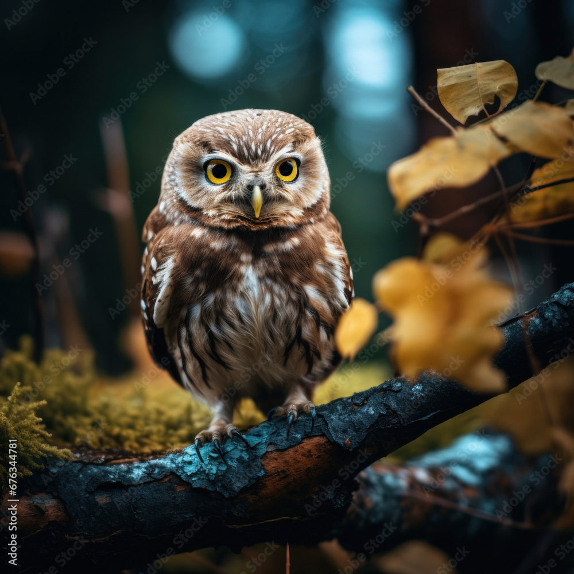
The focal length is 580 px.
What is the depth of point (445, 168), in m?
0.208
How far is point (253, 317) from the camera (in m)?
0.334
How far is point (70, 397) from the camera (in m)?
0.395
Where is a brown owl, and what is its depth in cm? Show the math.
Position in the image: (244, 267)
Edges: (244, 109), (244, 439)
Size in the image = 439 - 109 = 330 px
Actual size ≈ 19.5 cm
Depth = focal length × actual size / size in the image = 580 × 19.5 / 330 = 34.3 cm
